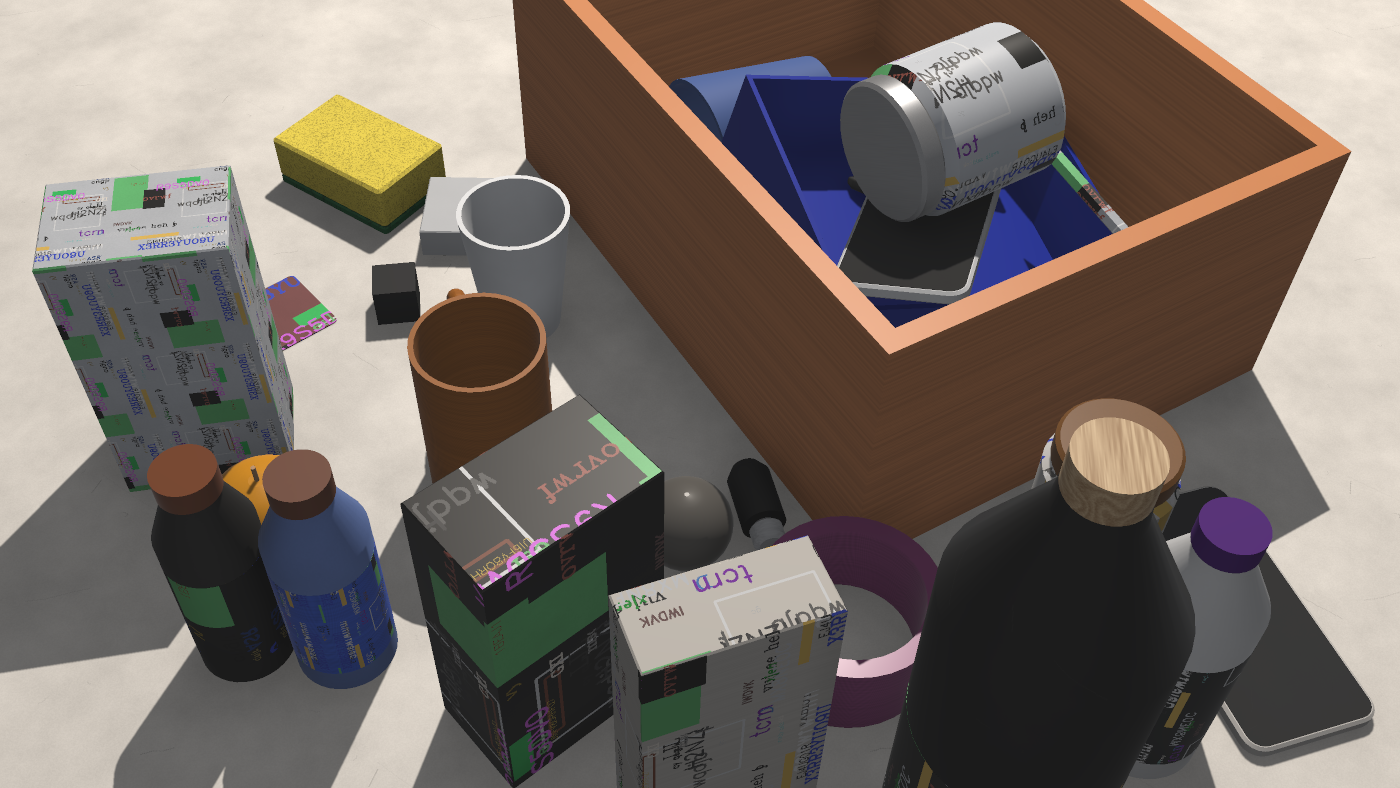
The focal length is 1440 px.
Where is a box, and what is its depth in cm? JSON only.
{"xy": [165, 316], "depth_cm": 71.5}
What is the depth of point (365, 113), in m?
0.977
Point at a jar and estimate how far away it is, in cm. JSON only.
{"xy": [953, 122], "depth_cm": 73.9}
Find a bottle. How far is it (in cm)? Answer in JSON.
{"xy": [325, 573], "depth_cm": 65.4}
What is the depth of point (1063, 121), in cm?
76.8
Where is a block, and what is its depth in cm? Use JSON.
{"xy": [396, 293], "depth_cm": 87.9}
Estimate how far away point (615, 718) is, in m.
0.618
